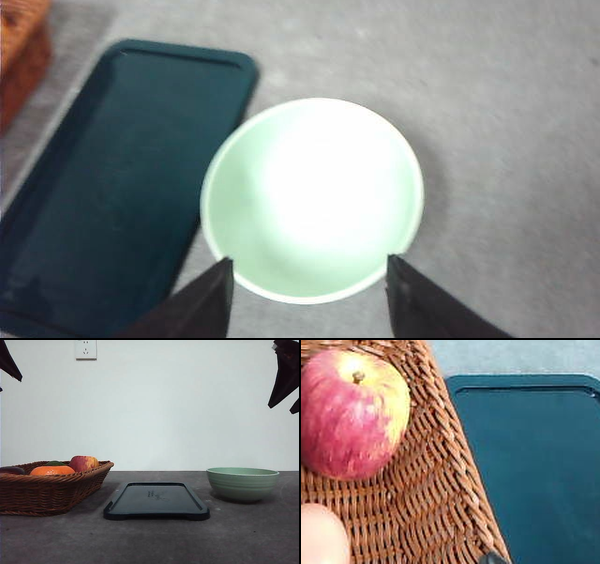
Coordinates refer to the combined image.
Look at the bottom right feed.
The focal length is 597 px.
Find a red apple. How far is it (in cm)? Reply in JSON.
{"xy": [349, 412], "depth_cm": 32.5}
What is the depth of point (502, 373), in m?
0.50
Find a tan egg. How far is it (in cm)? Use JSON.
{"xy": [307, 562], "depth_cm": 29.8}
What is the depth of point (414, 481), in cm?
37.0
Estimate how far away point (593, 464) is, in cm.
46.4
